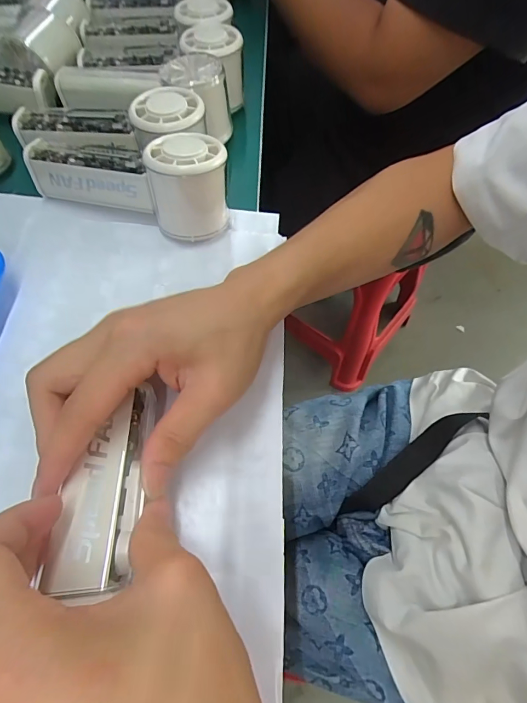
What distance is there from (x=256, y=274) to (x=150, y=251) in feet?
0.373

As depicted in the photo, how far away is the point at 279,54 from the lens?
612 millimetres

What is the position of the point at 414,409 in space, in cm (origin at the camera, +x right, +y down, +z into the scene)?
(14.8, 5.7, 38.7)

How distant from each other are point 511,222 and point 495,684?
316 mm

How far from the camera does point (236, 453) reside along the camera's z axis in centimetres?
23.1

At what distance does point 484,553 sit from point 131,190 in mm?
367

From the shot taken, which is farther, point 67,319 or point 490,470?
point 490,470

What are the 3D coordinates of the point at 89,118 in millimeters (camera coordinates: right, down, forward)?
(-142, -190, 324)

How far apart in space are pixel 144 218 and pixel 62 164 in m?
0.067

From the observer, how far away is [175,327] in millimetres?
186

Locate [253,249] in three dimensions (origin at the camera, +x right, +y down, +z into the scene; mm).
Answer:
(-8, -81, 314)

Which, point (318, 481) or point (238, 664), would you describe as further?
point (318, 481)

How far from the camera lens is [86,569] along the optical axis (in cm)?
16.2

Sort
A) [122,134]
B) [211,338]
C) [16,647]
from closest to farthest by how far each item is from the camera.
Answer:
1. [16,647]
2. [211,338]
3. [122,134]

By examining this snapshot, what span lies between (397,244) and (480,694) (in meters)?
0.317

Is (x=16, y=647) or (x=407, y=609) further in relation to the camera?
(x=407, y=609)

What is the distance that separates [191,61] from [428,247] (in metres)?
0.256

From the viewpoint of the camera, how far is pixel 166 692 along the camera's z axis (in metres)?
0.107

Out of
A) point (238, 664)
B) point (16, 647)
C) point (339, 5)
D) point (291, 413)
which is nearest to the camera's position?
point (16, 647)

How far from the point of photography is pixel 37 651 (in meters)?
0.104

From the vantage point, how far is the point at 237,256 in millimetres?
308

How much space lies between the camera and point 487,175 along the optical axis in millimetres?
268

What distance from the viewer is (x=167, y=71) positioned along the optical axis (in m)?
0.332
